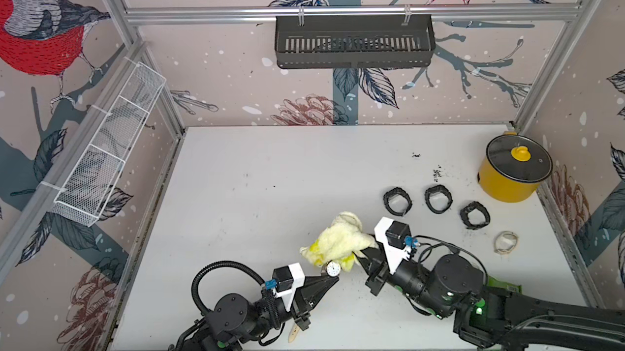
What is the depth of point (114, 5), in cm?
90.4
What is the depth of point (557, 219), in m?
1.059
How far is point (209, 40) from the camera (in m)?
1.036
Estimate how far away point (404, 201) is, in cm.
103.7
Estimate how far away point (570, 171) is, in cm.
101.1
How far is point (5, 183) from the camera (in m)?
0.655
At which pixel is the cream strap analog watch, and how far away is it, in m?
(504, 241), 0.959 m
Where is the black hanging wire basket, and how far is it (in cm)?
(344, 41), 107.9 cm
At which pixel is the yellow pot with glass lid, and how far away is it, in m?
(514, 164), 0.975 m
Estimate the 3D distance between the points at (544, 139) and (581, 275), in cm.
41.2
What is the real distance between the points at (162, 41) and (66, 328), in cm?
75.0
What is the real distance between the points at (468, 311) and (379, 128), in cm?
80.3
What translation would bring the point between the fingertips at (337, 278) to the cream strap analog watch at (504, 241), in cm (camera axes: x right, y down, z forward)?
45.4, -0.6, 27.4
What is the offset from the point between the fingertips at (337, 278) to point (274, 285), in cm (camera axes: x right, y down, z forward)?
-10.5, -2.1, -9.7
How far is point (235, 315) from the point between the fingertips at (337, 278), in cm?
20.0
